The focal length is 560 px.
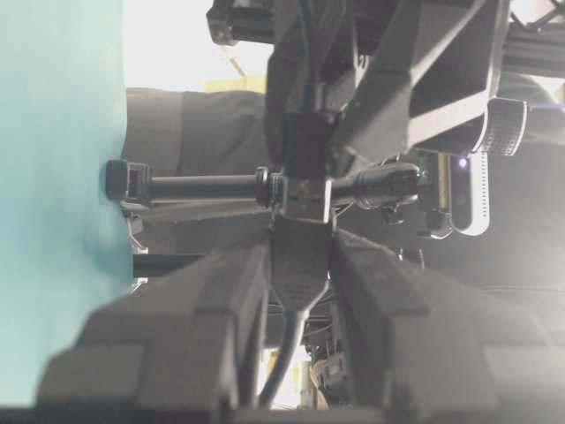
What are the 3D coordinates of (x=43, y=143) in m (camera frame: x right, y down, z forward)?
(-0.155, -0.044, 0.380)

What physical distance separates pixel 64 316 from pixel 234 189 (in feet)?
0.64

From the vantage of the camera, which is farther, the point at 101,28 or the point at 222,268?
the point at 101,28

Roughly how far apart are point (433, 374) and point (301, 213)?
90 millimetres

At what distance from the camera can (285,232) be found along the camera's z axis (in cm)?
15.7

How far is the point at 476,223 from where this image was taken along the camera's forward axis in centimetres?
44.3

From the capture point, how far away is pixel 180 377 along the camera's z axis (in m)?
0.07

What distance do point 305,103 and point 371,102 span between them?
16mm

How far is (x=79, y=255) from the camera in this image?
0.42 metres

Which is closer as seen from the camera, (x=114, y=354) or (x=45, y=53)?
(x=114, y=354)

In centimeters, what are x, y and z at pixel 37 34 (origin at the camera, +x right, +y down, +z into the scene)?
(-15.9, -11.8, 37.9)

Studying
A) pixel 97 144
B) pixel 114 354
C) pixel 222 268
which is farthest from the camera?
pixel 97 144

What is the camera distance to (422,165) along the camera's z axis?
474mm

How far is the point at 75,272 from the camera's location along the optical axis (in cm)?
41.5

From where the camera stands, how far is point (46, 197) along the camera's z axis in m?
0.38

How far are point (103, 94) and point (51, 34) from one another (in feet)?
0.30

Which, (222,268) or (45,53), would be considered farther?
(45,53)

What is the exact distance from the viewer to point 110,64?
50.2cm

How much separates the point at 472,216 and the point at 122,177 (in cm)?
28.9

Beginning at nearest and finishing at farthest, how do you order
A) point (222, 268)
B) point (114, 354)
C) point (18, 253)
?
point (114, 354), point (222, 268), point (18, 253)

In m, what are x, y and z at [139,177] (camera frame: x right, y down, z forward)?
(-0.120, -0.029, 0.510)

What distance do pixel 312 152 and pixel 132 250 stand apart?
39.1 cm

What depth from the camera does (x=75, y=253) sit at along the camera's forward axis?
41.6 centimetres
